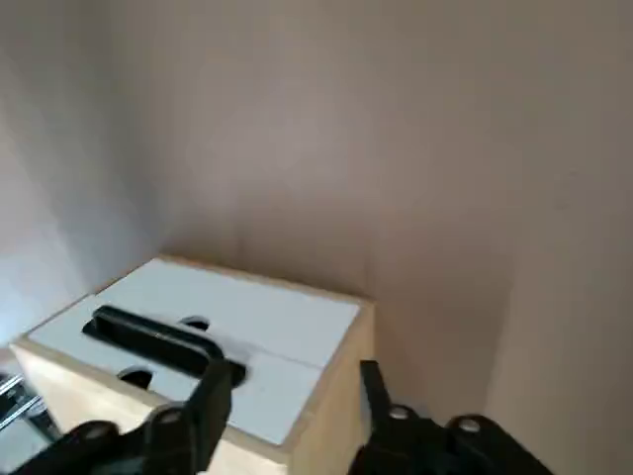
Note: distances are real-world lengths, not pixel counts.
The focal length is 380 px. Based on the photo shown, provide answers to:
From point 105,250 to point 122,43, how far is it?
1.138 ft

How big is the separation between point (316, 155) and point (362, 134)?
5.5cm

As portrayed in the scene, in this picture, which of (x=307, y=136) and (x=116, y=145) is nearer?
(x=307, y=136)

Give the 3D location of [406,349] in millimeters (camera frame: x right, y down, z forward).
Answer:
(104, 130, 448)

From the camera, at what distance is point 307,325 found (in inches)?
15.96

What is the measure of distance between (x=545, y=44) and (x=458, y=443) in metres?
0.282

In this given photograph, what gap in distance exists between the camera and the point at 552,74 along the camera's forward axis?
0.271 m

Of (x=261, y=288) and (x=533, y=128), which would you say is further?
(x=261, y=288)

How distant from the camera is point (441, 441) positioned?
3.96 inches

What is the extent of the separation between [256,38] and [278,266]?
0.254 m

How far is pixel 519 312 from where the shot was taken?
365 mm

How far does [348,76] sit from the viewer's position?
1.097ft

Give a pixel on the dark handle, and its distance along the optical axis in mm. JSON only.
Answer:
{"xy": [157, 333], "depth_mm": 360}

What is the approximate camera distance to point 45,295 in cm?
82.0

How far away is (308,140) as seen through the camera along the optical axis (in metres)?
0.380

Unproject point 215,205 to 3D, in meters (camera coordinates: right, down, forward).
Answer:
(-0.128, -0.042, 0.477)

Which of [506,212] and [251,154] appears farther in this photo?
[251,154]

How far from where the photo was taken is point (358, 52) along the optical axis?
1.057 ft
